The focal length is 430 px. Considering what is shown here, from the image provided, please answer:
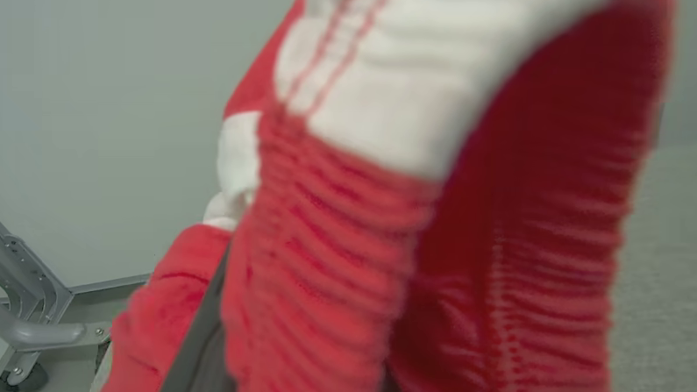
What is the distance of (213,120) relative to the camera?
608 millimetres

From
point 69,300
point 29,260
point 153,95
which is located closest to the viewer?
point 153,95

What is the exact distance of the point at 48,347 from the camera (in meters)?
0.71

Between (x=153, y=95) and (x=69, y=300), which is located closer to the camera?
(x=153, y=95)

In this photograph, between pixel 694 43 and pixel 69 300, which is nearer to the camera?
pixel 694 43

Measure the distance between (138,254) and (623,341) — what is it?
0.76 meters

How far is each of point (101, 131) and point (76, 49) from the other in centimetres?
12.7

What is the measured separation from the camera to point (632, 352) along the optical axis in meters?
0.23

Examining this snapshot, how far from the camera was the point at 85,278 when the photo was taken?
80.5cm

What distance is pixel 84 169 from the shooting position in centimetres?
64.4

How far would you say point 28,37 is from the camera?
0.51 metres

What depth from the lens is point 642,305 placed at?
0.25 metres

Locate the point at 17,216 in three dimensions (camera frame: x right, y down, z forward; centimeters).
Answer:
(-61.4, 3.6, 69.7)

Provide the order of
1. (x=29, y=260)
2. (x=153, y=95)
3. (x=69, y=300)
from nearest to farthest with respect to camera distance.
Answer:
(x=153, y=95)
(x=29, y=260)
(x=69, y=300)

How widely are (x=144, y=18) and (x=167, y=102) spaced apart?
4.58 inches

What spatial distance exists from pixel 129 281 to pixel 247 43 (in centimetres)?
55.6

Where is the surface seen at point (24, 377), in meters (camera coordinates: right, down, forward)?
(-0.607, 0.346, 0.694)

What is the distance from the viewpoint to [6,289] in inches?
29.36

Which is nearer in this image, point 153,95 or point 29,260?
point 153,95

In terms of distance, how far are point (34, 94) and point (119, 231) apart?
0.28 metres

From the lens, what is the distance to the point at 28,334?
706mm

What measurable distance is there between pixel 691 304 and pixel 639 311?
2.4 centimetres

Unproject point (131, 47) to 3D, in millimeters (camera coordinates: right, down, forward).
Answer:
(-289, -201, 535)
